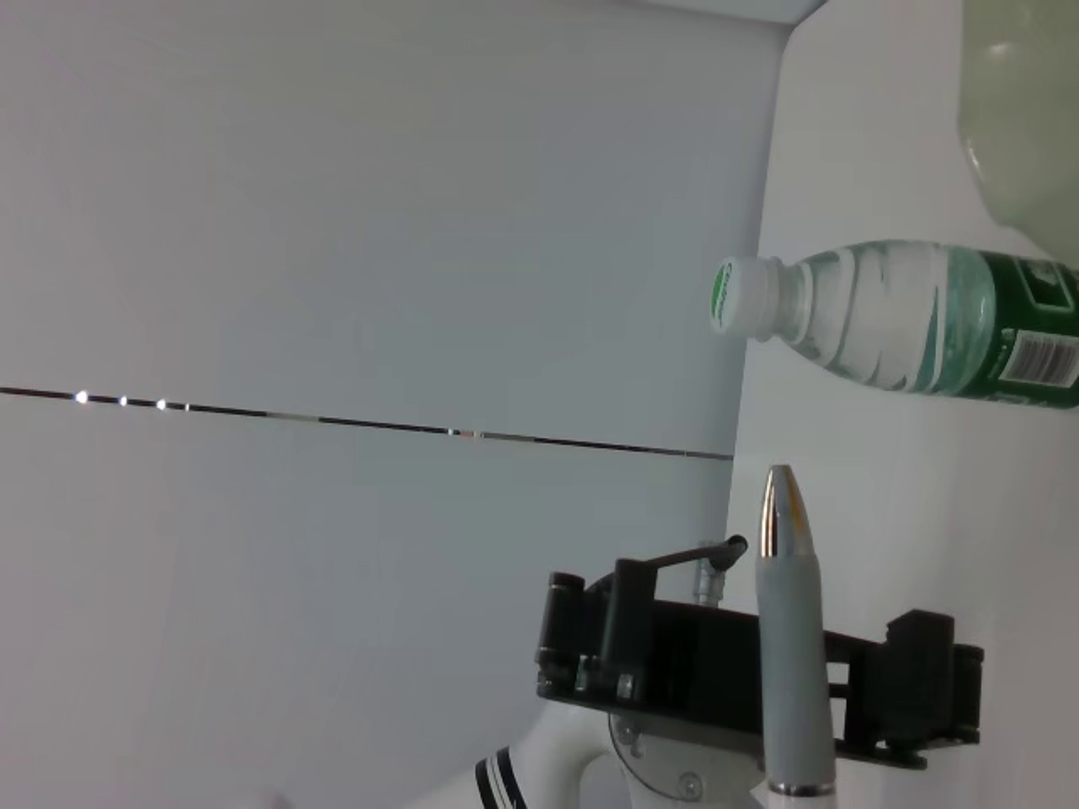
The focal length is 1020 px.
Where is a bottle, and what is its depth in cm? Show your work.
Position in the image: (897, 316)
Endpoints: (891, 390), (906, 241)
Size in pixels = sqrt((906 - 891)^2 + (390 - 241)^2) = 150 px
Actual size ≈ 5.8 cm
Distance from the camera = focal length * actual size / size in pixels = 1020 * 5.8 / 150 = 39.4 cm
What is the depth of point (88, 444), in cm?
80.8
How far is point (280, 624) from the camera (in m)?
0.842
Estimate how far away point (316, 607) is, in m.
0.845
